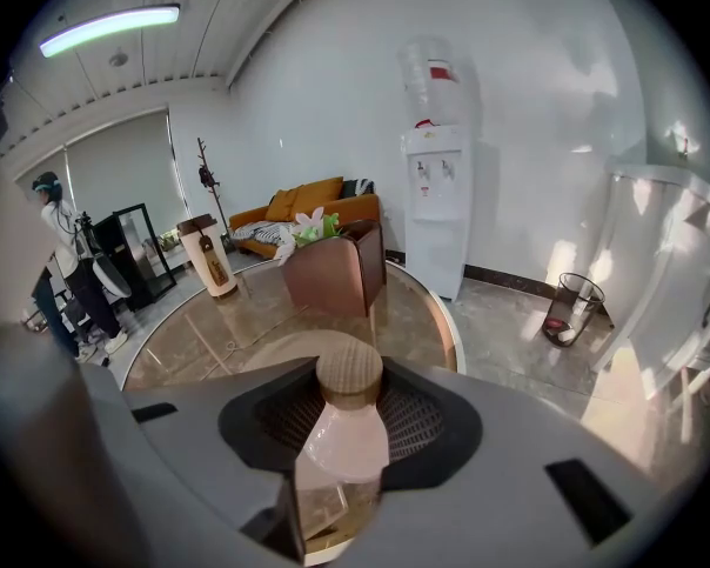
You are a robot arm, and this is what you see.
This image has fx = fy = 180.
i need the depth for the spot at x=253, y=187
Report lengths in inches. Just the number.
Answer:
95.3
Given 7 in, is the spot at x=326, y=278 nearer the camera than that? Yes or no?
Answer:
No.
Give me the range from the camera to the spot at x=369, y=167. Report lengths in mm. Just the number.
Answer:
1136
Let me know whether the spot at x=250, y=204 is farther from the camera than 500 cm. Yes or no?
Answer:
No.
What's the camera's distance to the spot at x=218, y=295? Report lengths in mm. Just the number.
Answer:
348
